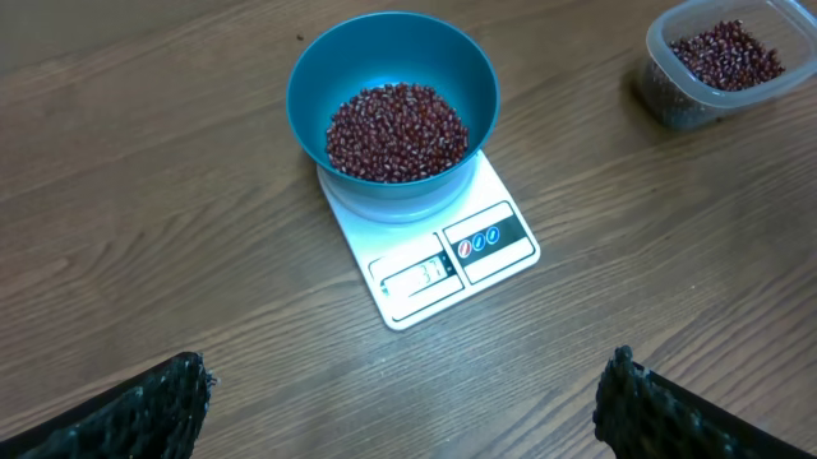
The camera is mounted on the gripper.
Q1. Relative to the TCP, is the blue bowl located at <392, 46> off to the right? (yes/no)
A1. No

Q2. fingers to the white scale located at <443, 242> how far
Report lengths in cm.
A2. 27.3 cm

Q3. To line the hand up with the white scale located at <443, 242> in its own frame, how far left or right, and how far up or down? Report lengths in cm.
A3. 3.0 cm right, then 9.9 cm down

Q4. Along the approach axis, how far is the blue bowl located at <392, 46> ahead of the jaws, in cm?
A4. 34.1 cm

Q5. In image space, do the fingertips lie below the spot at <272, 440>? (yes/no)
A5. No

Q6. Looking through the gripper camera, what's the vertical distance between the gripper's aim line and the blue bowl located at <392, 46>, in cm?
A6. 5.7 cm up

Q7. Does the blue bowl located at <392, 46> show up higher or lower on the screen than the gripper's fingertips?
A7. Higher

